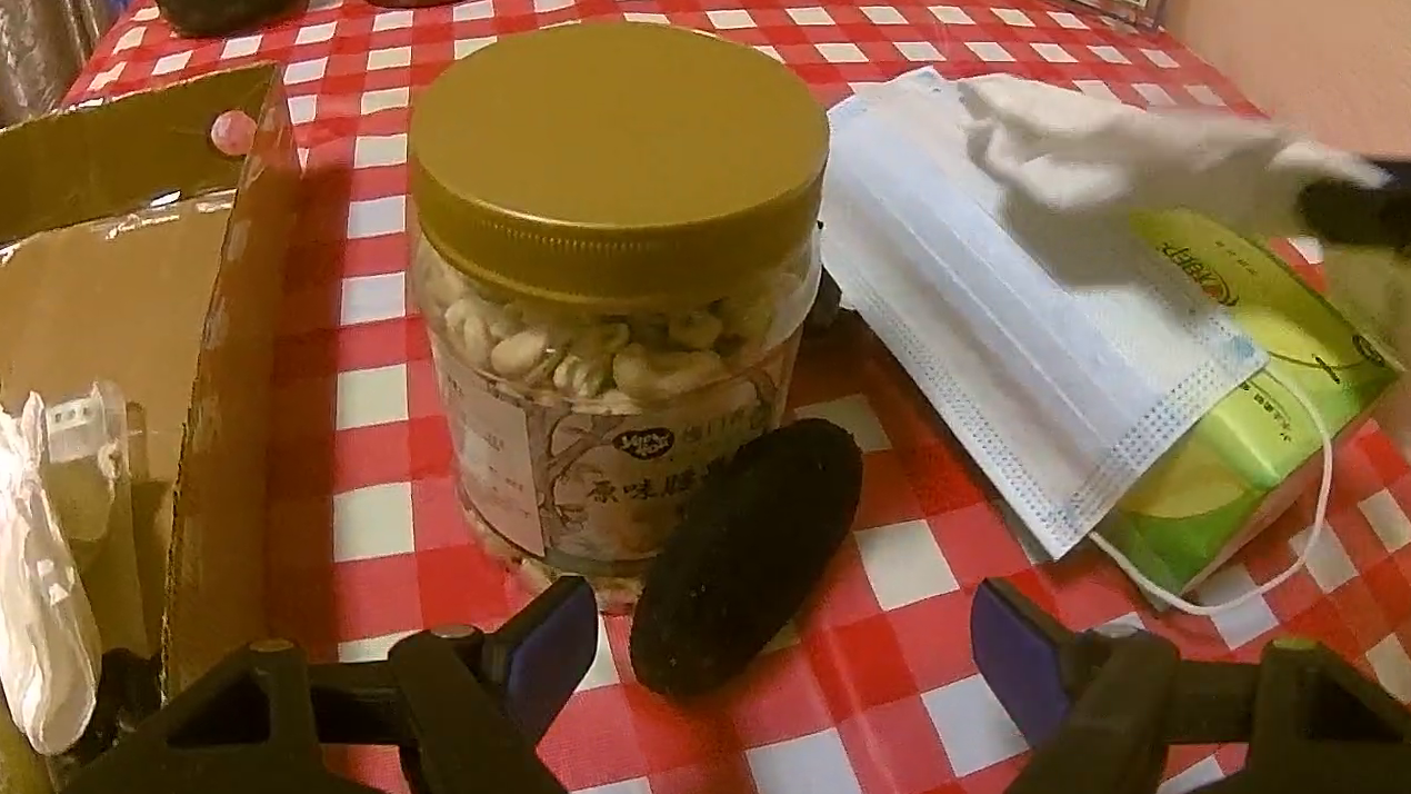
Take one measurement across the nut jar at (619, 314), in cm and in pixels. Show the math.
Physical size ≈ 9.0 cm
Edge pixels: (421, 314), (807, 314)
Apparent size = 807 − 421 = 386 px
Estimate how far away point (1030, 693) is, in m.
0.107
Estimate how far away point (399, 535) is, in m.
0.242
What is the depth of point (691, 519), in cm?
20.1
